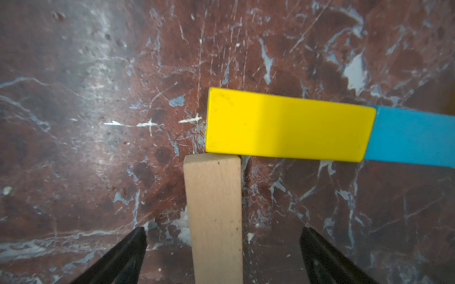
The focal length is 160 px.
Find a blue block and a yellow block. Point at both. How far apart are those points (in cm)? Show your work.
Blue block: at (400, 127), depth: about 9.2 cm
Yellow block: at (256, 124), depth: about 8.1 cm
Gap in the image plane: about 8.5 cm
Depth gap = 9.2 - 8.1 = 1.1 cm
Total distance = sqrt(gap in the image plane^2 + depth gap^2) = sqrt(8.5^2 + 1.1^2) = 8.6 cm
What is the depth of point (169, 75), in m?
0.085
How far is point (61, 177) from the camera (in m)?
0.089
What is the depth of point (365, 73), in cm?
9.7
